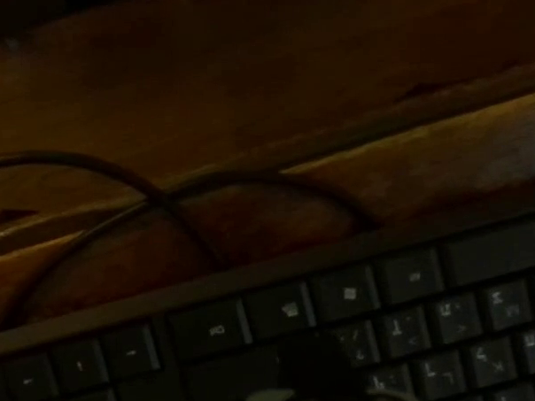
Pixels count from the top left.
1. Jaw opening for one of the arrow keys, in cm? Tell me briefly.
Somewhere near 1.7 centimetres.
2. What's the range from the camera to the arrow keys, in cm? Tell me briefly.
The camera is 23.8 centimetres from the arrow keys.
